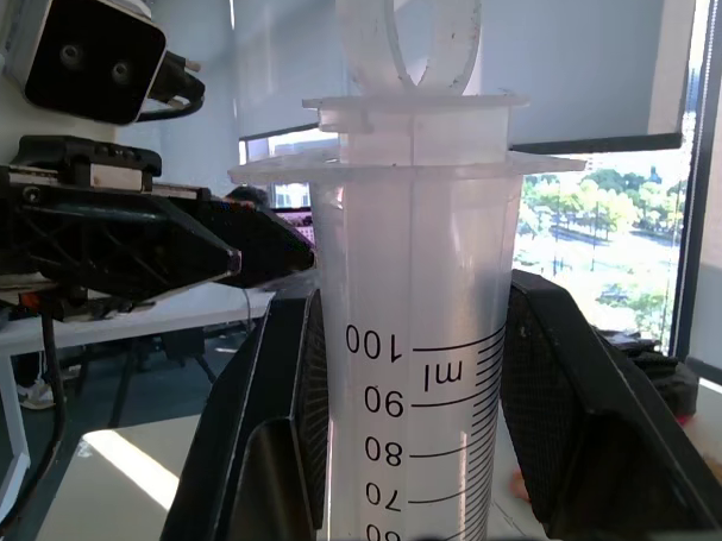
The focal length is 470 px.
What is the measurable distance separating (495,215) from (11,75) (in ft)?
0.52

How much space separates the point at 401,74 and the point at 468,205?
0.02m

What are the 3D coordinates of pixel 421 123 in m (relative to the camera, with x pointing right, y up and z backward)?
(0.009, 0.022, -0.070)

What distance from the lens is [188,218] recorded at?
0.12 m

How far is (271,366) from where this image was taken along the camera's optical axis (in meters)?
0.07

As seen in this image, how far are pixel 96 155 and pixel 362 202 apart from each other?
0.11m

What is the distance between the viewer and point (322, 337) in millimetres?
86

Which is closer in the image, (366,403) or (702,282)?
(366,403)

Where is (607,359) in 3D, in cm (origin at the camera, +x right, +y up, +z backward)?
(3.4, -1.2, -6.5)

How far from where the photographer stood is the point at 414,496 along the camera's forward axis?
3.45 inches

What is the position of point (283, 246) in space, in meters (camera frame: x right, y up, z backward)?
(-0.023, 0.007, -0.143)

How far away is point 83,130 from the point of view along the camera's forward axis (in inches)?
6.27

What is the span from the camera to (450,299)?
7.5cm

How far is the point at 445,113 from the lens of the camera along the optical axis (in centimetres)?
6.9

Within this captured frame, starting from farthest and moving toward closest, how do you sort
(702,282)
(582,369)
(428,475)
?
(702,282), (428,475), (582,369)

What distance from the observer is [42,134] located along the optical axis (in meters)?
0.15

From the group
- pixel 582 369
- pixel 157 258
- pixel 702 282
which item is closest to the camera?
pixel 582 369

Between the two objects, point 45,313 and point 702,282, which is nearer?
point 45,313

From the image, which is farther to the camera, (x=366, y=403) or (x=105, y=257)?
(x=105, y=257)

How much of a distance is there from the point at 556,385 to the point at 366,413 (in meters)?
0.03

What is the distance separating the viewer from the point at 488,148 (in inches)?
2.87

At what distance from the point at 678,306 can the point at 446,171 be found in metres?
1.01

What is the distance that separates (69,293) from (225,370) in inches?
4.24
